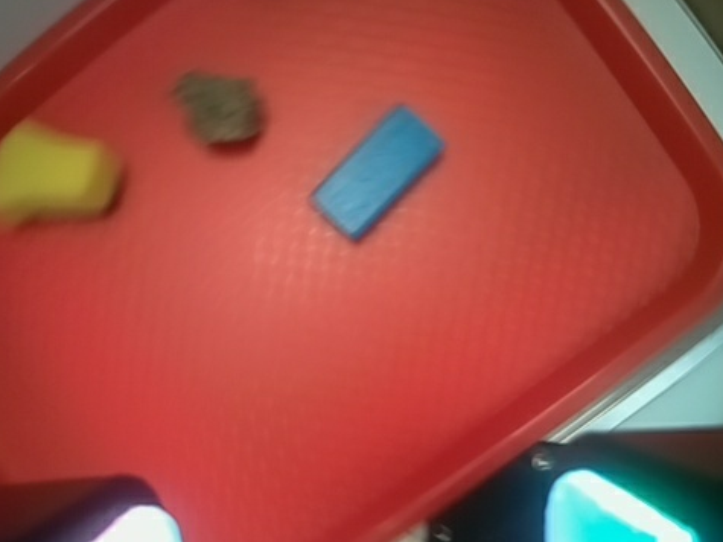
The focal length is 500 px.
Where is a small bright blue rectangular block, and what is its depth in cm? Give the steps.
Location: (378, 172)
Edge pixels: (329, 221), (426, 124)
Apparent span = sqrt((426 - 329)^2 + (221 - 124)^2) = 137 px
True span: about 6.3 cm
Depth = focal length * true span / apparent span = 500 * 6.3 / 137 = 23.0 cm
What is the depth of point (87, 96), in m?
0.24
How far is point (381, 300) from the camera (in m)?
0.25
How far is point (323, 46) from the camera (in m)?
0.24
